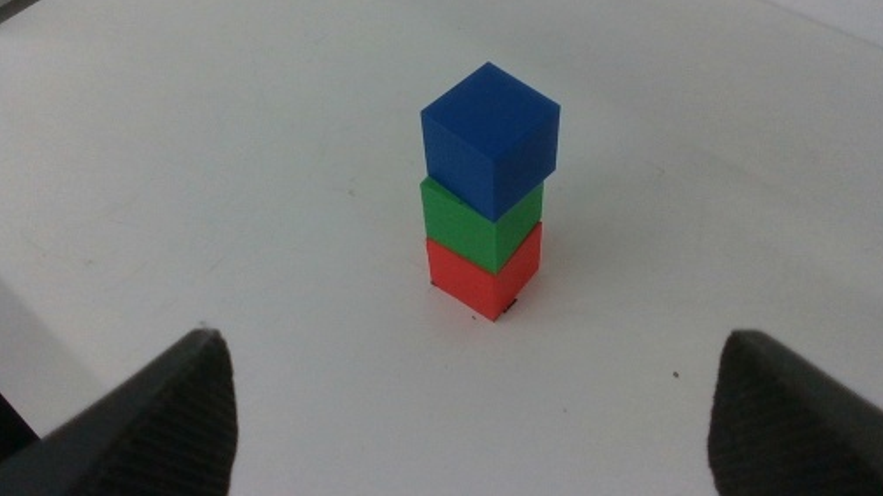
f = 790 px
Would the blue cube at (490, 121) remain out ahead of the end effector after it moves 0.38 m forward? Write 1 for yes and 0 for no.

0

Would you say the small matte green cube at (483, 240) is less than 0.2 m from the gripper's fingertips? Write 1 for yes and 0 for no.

0

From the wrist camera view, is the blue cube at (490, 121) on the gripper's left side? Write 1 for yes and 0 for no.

0

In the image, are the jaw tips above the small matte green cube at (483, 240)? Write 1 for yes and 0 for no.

0

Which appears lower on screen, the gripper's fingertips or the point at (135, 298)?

the gripper's fingertips

